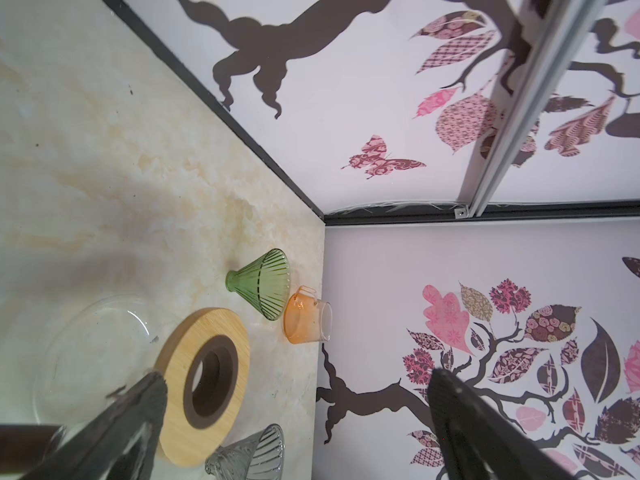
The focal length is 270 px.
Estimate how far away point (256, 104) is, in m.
0.454
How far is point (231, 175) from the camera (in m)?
0.434
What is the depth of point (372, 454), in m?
0.741
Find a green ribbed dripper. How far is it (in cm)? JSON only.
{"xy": [255, 273], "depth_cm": 36.3}
